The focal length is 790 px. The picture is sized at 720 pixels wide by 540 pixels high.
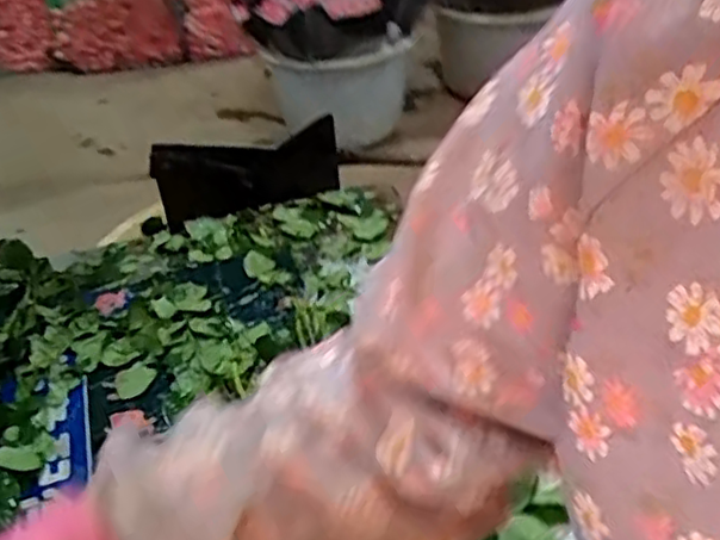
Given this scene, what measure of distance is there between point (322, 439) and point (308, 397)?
2.3 cm

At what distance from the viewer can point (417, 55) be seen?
8.940ft

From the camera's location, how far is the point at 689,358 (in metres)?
0.25

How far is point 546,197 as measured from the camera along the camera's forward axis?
28.8 cm

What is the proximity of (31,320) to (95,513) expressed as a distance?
0.59m

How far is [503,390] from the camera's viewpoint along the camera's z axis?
0.36m

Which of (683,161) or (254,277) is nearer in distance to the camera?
(683,161)

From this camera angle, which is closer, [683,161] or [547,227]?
[683,161]

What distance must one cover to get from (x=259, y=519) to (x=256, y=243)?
684 mm

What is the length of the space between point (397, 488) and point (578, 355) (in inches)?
5.90

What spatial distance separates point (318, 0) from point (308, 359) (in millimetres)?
2136

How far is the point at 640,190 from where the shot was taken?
0.821 ft

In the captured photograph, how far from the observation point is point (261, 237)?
3.448 ft

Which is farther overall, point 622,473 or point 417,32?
point 417,32

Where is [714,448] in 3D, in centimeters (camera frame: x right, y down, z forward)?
(10.6, 5.4, 24.7)

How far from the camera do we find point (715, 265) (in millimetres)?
239

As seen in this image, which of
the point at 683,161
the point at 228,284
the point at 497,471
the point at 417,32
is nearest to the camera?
the point at 683,161

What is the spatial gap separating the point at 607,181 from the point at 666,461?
3.64 inches

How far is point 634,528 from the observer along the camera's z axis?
0.28 meters

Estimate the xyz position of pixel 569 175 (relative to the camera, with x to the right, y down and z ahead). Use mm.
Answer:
(72, -33, 281)

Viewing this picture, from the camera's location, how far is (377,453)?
39.4 centimetres

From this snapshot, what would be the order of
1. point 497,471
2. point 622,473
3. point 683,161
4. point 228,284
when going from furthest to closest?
point 228,284 → point 497,471 → point 622,473 → point 683,161

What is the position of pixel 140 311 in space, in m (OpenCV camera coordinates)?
(-0.260, 0.049, 0.915)
